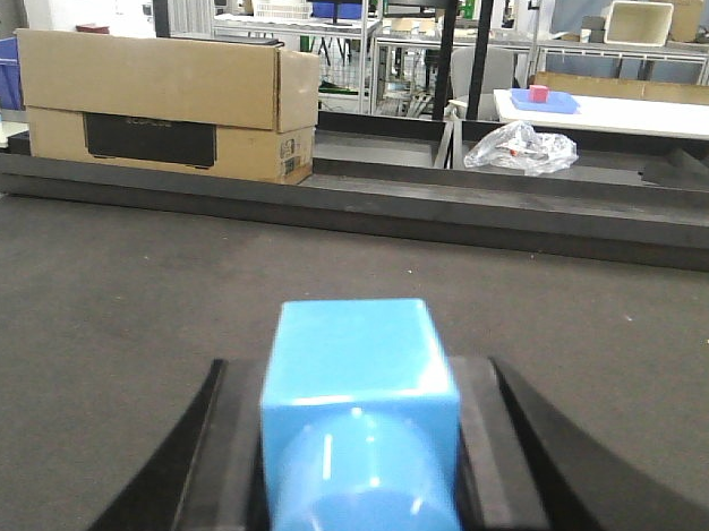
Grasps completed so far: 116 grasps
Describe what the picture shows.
A glossy light-blue object sits between dark gripper fingers in front of a dark grey surface, with a cardboard box, a crumpled clear plastic bag and cluttered shelving in the background.

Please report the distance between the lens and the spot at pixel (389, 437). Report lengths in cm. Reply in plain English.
Approximately 8.2 centimeters.

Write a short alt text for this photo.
A shiny light-blue object held close to the camera above a dark grey surface, with a cardboard box and shelves behind.

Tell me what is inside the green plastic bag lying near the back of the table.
The plastic bag near the back is clear, not green.

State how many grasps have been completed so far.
116 grasps

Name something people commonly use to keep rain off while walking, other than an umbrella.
A raincoat

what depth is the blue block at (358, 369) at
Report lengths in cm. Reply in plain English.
9.3 centimeters, roughly.

